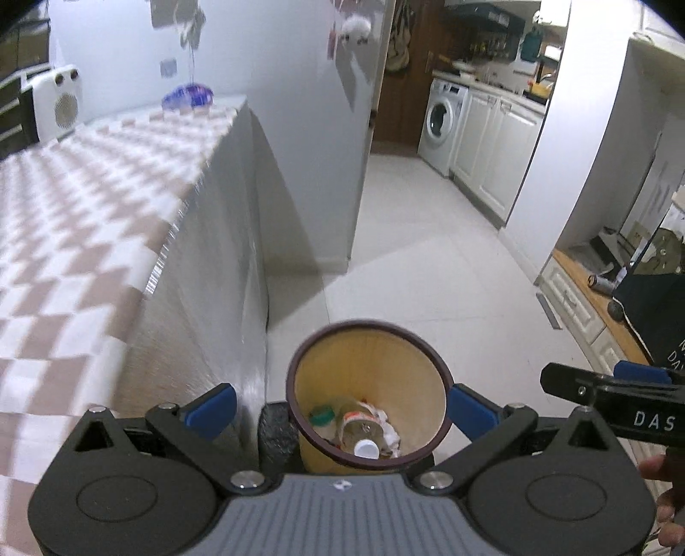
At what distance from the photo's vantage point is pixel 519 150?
1.51 metres

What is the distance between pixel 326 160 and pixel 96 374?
1.06 m

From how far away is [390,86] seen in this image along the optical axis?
245.5 centimetres

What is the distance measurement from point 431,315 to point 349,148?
2.391ft

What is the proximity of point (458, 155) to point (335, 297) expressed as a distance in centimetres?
177.6

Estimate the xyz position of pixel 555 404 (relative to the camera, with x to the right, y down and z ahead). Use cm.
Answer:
(84.0, 36.4, 102.4)

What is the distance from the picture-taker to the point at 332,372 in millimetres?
572

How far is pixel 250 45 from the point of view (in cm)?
67.8

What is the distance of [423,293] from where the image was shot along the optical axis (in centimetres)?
136.9

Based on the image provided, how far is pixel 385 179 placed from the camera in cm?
219.6

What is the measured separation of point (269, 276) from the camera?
1324mm

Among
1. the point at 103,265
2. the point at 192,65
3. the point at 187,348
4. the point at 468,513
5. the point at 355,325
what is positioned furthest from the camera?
the point at 192,65

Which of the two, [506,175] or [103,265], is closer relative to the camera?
[103,265]

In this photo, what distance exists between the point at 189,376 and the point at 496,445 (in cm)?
25.3

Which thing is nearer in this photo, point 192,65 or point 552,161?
point 192,65

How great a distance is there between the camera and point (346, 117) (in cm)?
91.7

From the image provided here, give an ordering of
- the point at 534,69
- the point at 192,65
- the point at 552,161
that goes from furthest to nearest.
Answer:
the point at 534,69
the point at 552,161
the point at 192,65

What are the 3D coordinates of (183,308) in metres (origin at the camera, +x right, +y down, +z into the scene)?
(-0.137, -0.004, 0.254)

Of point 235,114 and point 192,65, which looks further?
point 192,65

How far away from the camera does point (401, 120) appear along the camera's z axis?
2716 mm

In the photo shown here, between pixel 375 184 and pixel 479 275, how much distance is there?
1.02 m

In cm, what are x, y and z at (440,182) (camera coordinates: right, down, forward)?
(78.6, -103.6, 232.1)

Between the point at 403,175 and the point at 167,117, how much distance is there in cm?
206.6
